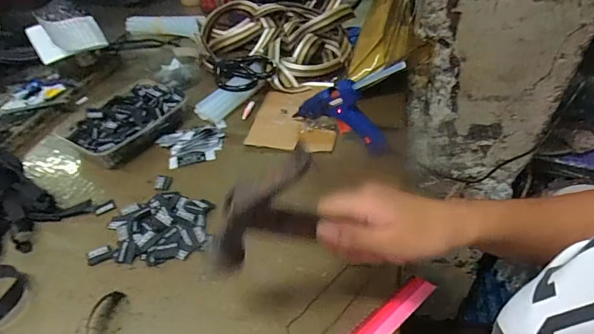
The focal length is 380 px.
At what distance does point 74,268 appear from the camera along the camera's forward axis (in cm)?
41.0

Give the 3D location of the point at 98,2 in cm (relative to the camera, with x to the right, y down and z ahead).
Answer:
(-54.2, -44.9, 102.6)

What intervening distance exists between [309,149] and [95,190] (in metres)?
0.29

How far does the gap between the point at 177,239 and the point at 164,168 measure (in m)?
0.14

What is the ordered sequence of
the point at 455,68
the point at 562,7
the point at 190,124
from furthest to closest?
the point at 190,124 > the point at 455,68 > the point at 562,7

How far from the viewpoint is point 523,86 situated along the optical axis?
0.52 m

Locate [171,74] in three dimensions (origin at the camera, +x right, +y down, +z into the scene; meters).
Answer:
(-0.235, -0.173, 0.703)

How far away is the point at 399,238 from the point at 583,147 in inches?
24.73

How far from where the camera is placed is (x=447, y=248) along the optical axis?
28.4cm

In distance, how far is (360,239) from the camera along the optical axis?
0.28 meters

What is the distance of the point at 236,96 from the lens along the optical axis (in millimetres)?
596

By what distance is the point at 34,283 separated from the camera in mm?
400

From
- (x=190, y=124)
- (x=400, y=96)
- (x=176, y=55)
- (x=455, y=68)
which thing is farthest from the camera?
(x=176, y=55)

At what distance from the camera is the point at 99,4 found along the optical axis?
1030 millimetres

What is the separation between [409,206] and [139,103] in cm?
45.7

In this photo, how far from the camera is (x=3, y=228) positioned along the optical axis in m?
0.44

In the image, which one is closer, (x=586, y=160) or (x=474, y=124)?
(x=474, y=124)

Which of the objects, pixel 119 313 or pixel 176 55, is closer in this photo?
pixel 119 313

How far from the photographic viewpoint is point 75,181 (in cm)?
49.5

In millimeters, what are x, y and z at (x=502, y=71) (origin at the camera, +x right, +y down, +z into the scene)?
(281, -131, 516)

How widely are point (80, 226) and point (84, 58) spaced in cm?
37.3

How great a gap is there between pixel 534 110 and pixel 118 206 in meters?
0.59

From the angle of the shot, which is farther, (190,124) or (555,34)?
(190,124)
